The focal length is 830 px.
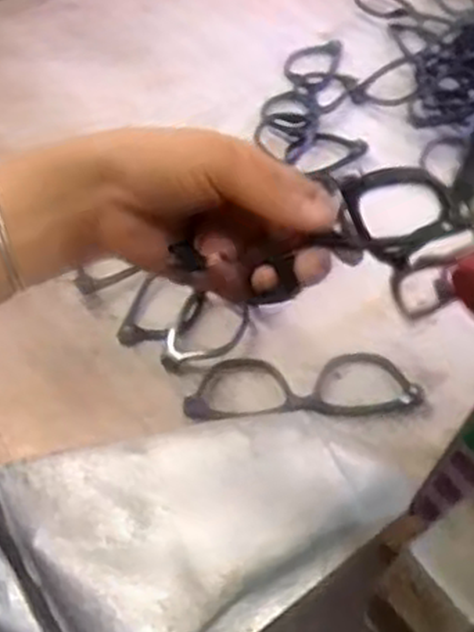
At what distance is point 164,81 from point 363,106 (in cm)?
19.7

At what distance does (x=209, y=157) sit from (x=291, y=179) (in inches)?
1.82

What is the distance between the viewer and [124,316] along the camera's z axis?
0.620 m

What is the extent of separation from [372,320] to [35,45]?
477 mm

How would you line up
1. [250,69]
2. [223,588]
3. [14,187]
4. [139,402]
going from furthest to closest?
[250,69] → [139,402] → [223,588] → [14,187]

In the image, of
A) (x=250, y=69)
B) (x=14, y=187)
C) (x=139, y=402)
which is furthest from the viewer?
(x=250, y=69)

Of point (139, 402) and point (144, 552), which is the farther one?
point (139, 402)

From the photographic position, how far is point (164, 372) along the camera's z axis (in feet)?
1.905

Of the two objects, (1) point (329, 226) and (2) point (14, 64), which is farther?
(2) point (14, 64)

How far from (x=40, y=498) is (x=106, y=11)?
0.575m

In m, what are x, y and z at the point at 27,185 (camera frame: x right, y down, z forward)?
(-0.102, -0.064, 0.413)

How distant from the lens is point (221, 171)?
413 mm

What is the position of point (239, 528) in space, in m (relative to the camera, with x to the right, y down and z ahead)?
(0.002, 0.121, 0.488)

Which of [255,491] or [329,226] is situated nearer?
[329,226]

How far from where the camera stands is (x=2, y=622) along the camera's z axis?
1.824 feet

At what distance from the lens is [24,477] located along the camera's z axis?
520 millimetres

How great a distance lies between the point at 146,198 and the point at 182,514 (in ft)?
0.618

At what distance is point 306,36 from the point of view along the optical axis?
2.797 feet

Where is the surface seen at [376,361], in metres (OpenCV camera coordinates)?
(0.098, 0.031, 0.582)

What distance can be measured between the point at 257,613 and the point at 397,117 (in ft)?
1.613

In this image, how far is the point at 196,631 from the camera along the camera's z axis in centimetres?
46.0

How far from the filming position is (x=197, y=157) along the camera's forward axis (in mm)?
413

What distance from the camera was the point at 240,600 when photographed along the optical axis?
18.47 inches
